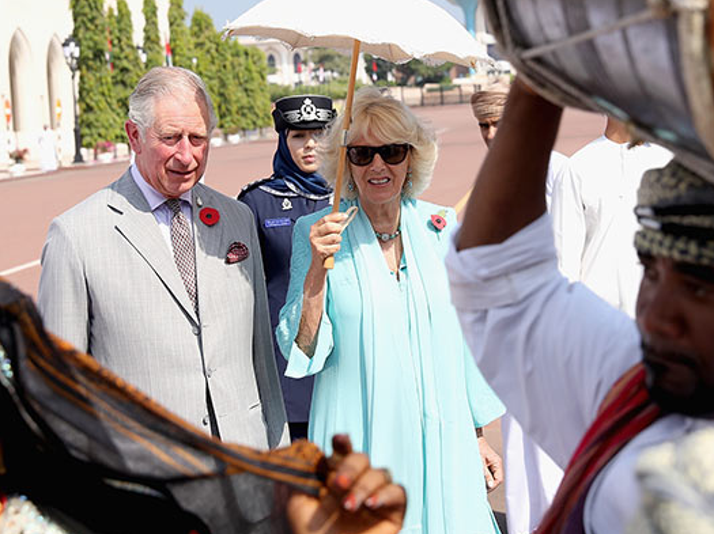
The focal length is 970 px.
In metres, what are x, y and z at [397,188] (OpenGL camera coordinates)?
(0.17, 0.32, -3.98)

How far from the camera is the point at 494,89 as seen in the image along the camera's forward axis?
580 centimetres

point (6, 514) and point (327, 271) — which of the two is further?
point (327, 271)

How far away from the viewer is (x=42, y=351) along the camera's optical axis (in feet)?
5.41

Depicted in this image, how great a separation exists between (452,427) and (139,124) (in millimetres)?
1650

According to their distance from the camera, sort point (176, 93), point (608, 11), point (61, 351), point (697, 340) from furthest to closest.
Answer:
point (176, 93) > point (61, 351) > point (697, 340) > point (608, 11)

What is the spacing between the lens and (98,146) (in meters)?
37.7

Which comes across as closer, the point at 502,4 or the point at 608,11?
the point at 608,11

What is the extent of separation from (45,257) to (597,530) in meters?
2.46

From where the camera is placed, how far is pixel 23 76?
44.3 metres

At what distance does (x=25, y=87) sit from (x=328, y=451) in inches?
1733

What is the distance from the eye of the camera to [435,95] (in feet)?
246

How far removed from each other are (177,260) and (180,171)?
0.32m

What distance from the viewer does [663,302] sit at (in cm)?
134

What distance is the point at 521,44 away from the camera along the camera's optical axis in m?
1.34

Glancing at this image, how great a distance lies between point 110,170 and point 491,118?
26714 mm

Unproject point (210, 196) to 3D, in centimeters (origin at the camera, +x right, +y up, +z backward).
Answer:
(-58, 28, -381)

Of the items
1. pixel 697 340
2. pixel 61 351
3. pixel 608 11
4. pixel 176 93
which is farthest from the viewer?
pixel 176 93

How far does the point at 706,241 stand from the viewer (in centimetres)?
126

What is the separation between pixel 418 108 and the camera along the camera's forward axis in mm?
70036

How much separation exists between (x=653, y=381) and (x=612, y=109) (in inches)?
15.6

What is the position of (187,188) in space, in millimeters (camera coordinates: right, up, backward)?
(-629, 292, -3583)

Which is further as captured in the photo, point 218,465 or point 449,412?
point 449,412
